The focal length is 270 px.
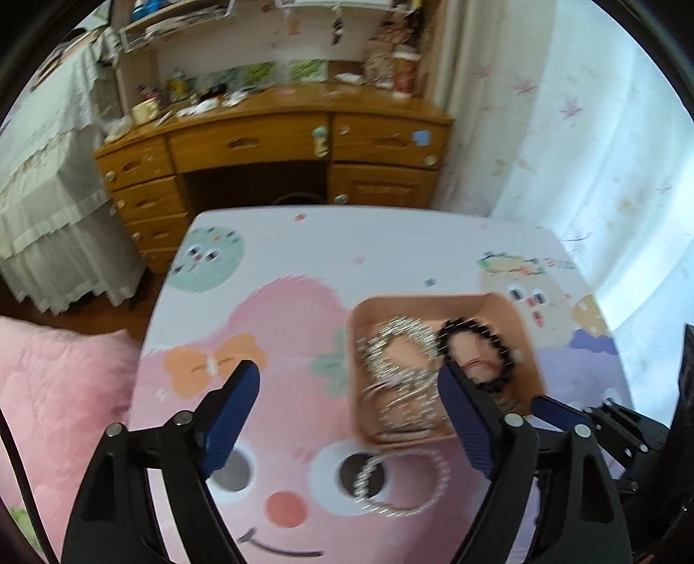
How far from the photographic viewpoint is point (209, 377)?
0.224 metres

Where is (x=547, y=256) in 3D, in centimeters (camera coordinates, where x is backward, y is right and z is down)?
(-36.4, 34.9, -6.6)

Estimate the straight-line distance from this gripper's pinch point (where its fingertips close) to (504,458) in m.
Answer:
0.088

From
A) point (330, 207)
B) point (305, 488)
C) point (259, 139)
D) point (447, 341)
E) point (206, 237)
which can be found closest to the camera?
point (305, 488)

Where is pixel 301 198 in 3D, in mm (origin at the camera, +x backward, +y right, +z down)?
(-1061, -186, -402)

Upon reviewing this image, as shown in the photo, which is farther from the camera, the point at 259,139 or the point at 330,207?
the point at 259,139

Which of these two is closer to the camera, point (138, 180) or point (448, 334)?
point (448, 334)

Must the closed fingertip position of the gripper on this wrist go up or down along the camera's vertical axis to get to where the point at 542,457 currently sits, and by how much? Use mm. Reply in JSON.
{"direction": "down", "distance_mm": 16}

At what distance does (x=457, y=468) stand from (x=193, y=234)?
0.431 m

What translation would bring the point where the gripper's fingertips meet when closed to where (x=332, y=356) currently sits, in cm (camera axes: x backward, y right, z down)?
(-11.7, -1.3, 2.4)

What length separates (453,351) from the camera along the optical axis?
0.253 m

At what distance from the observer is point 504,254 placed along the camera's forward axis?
35.3cm

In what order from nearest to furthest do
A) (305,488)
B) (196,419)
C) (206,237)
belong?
(196,419)
(305,488)
(206,237)

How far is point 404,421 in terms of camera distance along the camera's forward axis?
8.24 inches

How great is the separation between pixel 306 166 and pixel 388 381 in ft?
2.540

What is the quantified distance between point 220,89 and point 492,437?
1215 millimetres

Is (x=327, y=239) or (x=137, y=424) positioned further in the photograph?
(x=327, y=239)

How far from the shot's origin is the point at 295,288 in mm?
292

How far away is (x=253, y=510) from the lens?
15.6cm

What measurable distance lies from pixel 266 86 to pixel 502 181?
881mm

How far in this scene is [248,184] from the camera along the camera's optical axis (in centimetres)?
97.5

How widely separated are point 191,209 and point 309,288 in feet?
2.491

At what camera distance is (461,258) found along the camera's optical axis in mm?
339

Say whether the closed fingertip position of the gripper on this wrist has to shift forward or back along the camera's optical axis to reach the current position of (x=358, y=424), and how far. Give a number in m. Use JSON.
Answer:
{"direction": "forward", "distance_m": 0.048}

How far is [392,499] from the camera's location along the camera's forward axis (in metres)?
0.169

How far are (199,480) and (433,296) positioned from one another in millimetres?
228

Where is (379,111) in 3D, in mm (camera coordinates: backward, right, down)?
(-581, 90, -482)
